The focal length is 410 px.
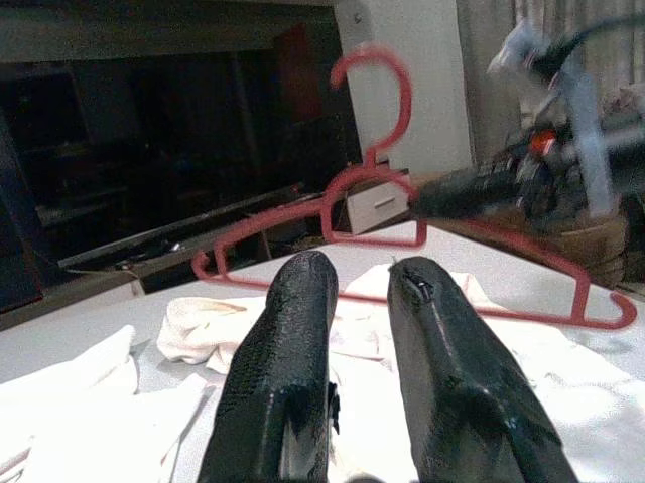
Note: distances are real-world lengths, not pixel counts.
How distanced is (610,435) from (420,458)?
0.220 metres

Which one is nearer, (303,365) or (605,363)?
(303,365)

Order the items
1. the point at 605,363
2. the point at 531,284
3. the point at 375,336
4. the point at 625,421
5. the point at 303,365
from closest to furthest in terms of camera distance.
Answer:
the point at 303,365, the point at 625,421, the point at 605,363, the point at 375,336, the point at 531,284

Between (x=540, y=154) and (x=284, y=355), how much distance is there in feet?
0.754

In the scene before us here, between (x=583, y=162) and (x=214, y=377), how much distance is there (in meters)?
0.361

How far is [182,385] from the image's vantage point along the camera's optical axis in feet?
1.261

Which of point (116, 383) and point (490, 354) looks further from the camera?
point (116, 383)

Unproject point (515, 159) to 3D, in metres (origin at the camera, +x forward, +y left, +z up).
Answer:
(0.252, -0.115, 0.050)

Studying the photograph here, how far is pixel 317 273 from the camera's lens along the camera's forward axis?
8.7 cm

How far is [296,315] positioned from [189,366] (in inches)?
16.58

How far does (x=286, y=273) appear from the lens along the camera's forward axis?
0.087m

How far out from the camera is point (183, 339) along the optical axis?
51.5 cm

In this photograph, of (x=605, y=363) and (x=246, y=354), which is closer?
(x=246, y=354)

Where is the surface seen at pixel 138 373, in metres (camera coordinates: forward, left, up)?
(0.448, 0.206, -0.145)

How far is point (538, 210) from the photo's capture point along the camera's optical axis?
0.816 feet

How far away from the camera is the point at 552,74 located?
0.220 meters

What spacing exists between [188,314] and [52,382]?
0.158 meters

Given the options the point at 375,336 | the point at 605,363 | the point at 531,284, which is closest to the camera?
the point at 605,363

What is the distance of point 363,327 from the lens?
397 millimetres

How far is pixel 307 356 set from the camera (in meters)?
0.064

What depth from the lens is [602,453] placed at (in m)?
0.218

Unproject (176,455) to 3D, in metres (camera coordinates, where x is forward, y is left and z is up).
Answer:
(0.303, 0.111, -0.158)

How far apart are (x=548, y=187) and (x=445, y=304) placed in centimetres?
20.0
